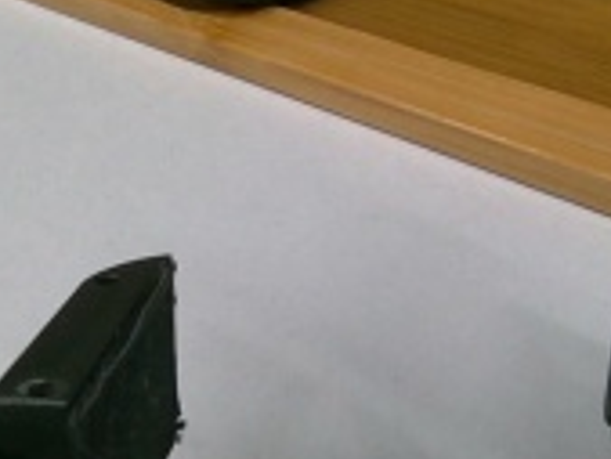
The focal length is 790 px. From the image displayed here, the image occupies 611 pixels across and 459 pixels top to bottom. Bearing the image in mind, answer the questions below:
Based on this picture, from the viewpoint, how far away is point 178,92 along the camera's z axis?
20.6 centimetres

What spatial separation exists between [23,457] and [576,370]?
3.96 inches

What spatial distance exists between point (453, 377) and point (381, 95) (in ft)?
0.229

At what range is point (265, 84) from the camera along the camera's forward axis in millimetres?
199

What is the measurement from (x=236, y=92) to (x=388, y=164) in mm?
49

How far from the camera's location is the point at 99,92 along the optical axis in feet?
0.695

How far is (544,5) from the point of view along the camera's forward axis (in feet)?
0.653

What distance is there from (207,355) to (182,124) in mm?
70

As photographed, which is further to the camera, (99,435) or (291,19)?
(291,19)

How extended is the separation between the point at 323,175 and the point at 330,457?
0.068 m

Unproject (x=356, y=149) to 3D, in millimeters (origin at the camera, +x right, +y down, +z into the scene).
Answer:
(12, -18, 182)

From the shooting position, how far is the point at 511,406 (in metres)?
0.134

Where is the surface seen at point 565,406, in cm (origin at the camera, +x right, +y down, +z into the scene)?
(4.4, 3.0, 13.2)

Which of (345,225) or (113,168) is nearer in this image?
(345,225)

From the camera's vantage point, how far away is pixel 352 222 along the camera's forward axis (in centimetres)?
16.8

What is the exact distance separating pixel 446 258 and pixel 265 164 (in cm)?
5.0

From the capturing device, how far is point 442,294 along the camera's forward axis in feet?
0.497

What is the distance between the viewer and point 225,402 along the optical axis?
5.65 inches

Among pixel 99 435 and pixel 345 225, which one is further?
pixel 345 225

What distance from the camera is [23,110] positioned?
8.32 inches

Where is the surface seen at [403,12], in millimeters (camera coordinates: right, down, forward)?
(26, -56, 206)

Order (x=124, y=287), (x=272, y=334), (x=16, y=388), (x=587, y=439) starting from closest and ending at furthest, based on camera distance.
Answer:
(x=16, y=388) < (x=124, y=287) < (x=587, y=439) < (x=272, y=334)

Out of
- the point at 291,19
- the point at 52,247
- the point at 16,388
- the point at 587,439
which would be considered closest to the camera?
the point at 16,388
